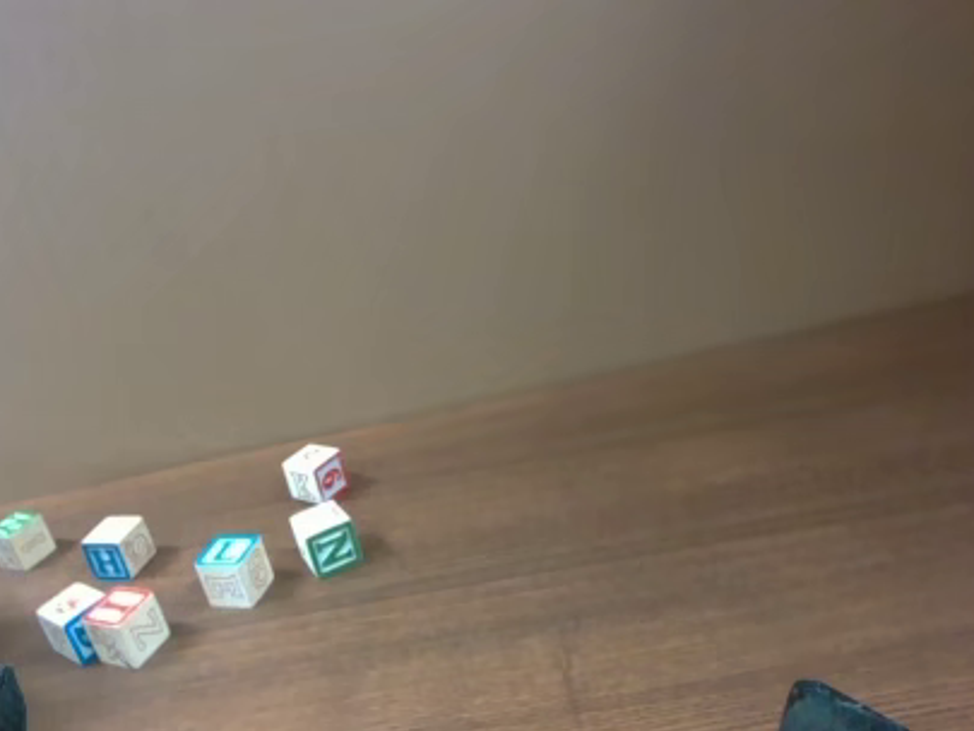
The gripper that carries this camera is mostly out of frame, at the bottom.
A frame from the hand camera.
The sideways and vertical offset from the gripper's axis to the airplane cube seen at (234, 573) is 95 mm to the left and 182 mm down.
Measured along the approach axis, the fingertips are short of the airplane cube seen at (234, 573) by 291 mm.
